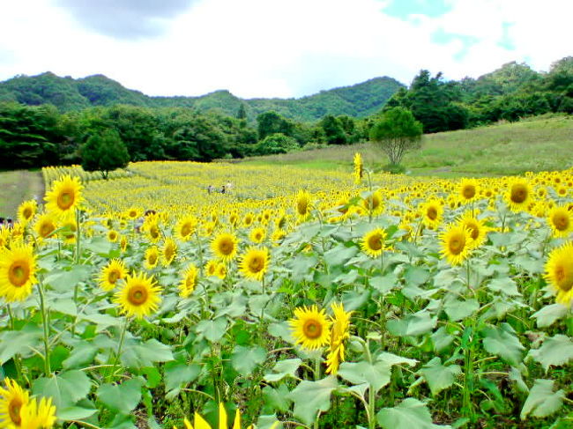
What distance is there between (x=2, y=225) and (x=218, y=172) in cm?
3018

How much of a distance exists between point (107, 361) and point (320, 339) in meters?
1.04

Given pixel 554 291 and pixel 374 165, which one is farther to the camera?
pixel 374 165

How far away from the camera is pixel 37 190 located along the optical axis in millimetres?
28141

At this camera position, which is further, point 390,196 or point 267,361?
point 390,196

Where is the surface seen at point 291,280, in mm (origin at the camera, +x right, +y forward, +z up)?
(33, 2740, -443)

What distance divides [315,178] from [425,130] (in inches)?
1551

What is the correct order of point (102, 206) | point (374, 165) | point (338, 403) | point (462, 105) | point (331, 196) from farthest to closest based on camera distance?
point (462, 105) → point (374, 165) → point (102, 206) → point (331, 196) → point (338, 403)

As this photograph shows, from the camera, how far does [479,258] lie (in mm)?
2451

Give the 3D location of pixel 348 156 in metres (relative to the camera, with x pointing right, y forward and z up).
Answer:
(5.92, 38.94, 5.54)

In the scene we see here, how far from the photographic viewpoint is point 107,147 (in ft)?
120

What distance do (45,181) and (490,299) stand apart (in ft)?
124

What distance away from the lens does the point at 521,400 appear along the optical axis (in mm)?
2244

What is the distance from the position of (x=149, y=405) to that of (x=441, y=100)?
63.1 m

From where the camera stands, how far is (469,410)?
80.9 inches

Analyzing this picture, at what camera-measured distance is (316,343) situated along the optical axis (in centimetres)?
150

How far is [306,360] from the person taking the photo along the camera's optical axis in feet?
8.34

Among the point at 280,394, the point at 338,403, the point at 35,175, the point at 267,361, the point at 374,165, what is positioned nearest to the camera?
the point at 280,394

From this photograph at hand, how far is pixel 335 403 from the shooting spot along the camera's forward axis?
2297 mm

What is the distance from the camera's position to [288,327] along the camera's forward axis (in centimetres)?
204

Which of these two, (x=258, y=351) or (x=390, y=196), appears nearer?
(x=258, y=351)

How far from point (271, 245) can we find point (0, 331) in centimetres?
211

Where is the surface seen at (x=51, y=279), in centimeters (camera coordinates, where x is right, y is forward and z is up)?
(-99, 172, -27)
